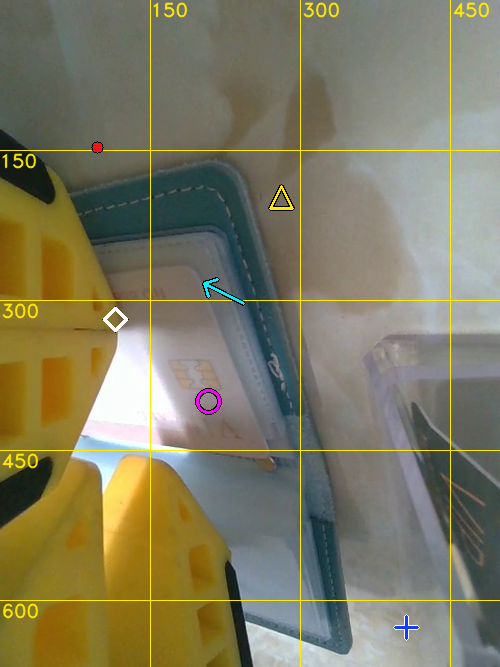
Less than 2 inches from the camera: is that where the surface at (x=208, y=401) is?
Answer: no
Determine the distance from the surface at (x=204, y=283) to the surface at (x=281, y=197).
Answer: 0.8 inches
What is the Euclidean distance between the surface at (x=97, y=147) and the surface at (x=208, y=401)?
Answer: 2.3 inches
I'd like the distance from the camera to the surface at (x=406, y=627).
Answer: 6.0 inches
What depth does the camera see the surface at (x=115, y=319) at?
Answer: 3.4 inches
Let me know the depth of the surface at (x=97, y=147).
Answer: 3.0 inches
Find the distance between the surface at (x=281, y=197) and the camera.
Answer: 2.7 inches
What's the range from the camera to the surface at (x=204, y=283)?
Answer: 3.0 inches
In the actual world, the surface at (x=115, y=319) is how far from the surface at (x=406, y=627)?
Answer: 6.3 inches
